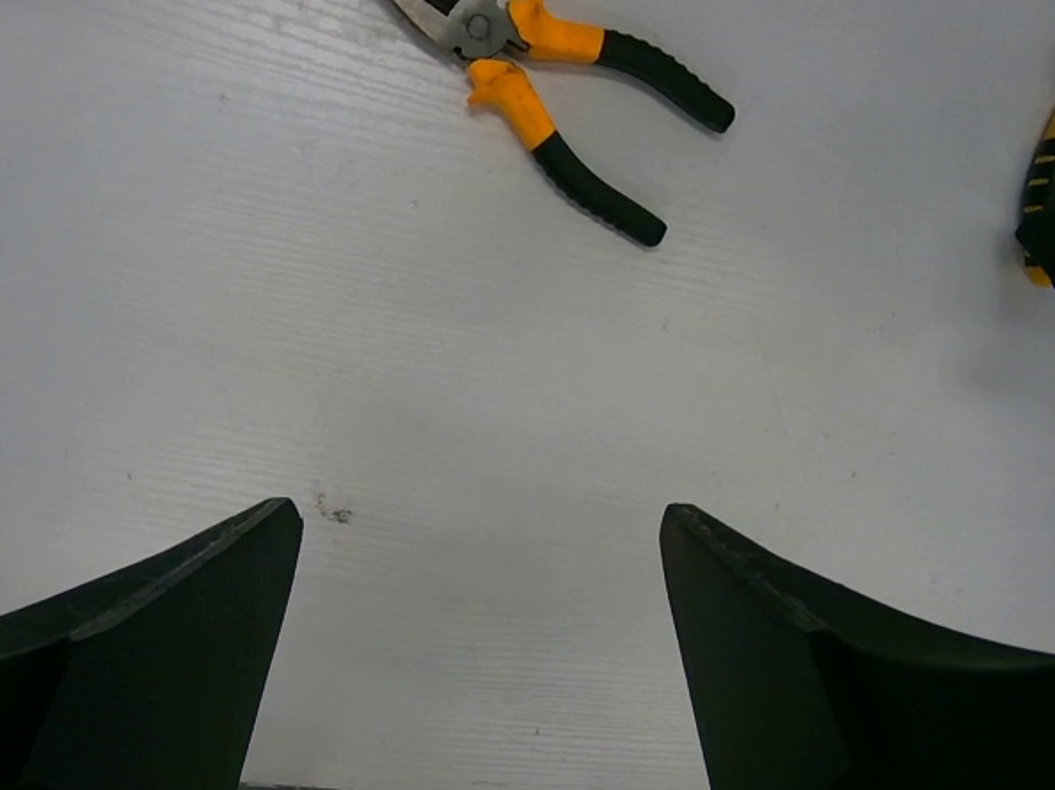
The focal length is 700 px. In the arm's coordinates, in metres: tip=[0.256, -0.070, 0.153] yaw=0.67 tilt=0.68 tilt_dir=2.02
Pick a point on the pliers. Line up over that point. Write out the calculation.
Pliers: pixel (473, 31)
Spot straight below the gripper: (433, 403)
Gap right in the image: about 0.015 m
Gap up in the image: about 0.135 m
Image right, in the arm's axes = (cos(yaw), sin(yaw)) = (cos(0.67), sin(0.67)) = (0.784, 0.621)
Image up, in the arm's axes = (-sin(yaw), cos(yaw)) = (-0.621, 0.784)
Move = gap right * image right + gap up * image up = 0.015 * (0.784, 0.621) + 0.135 * (-0.621, 0.784) = (-0.072, 0.115) m
New position = tip + move = (0.256, -0.070) + (-0.072, 0.115) = (0.184, 0.045) m
Distance to move = sqrt((-0.072)^2 + 0.115^2) = 0.136 m
Already lined up (within 0.02 m)? 0.136 >= 0.02, so no
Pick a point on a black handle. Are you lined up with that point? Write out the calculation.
Black handle: pixel (627, 54)
Spot straight below the gripper: (433, 403)
Gap right in the image: about 0.072 m
Gap up in the image: about 0.129 m
Image right, in the arm's axes = (cos(yaw), sin(yaw)) = (cos(0.67), sin(0.67)) = (0.784, 0.621)
Image up, in the arm's axes = (-sin(yaw), cos(yaw)) = (-0.621, 0.784)
Move = gap right * image right + gap up * image up = 0.072 * (0.784, 0.621) + 0.129 * (-0.621, 0.784) = (-0.024, 0.146) m
New position = tip + move = (0.256, -0.070) + (-0.024, 0.146) = (0.232, 0.076) m
Distance to move = sqrt((-0.024)^2 + 0.146^2) = 0.148 m
Lined up (within 0.02 m)? 0.148 >= 0.02, so no
